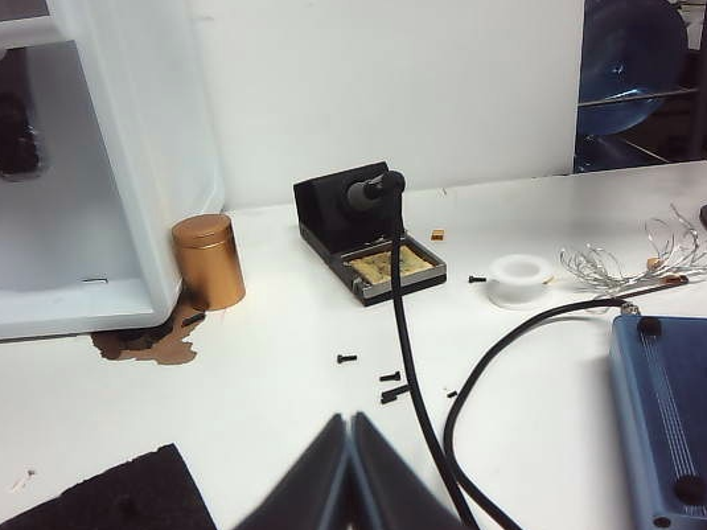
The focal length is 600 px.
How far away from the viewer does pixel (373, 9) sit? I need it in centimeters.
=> From the viewpoint of this photo, pixel (373, 9) is 59.2 cm away.
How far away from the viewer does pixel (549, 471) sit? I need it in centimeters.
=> From the viewpoint of this photo, pixel (549, 471) is 29.6 cm away.
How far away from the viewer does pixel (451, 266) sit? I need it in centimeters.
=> From the viewpoint of this photo, pixel (451, 266) is 48.9 cm away.
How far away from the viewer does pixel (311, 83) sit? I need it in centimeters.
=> From the viewpoint of this photo, pixel (311, 83) is 62.4 cm away.
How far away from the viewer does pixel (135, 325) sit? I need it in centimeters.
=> From the viewpoint of this photo, pixel (135, 325) is 43.6 cm away.
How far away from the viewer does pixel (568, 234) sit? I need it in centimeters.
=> From the viewpoint of this photo, pixel (568, 234) is 52.0 cm away.
